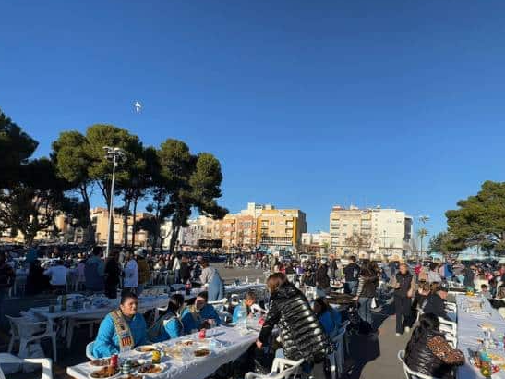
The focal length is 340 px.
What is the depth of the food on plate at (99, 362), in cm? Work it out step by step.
Endpoints: (90, 362), (109, 362)
Actual span ≈ 16.6 cm
Span in pixels = 109 − 90 = 19 px
Distance from the camera = focal length × actual span ÷ span in pixels = 340 × 16.6 ÷ 19 = 297.1 cm
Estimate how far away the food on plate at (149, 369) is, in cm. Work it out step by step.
Endpoints: (138, 369), (163, 367)
Actual span ≈ 21.2 cm
Span in pixels = √((163 − 138)² + (369 − 367)²) = 25 px
Distance from the camera = focal length × actual span ÷ span in pixels = 340 × 21.2 ÷ 25 = 288.3 cm
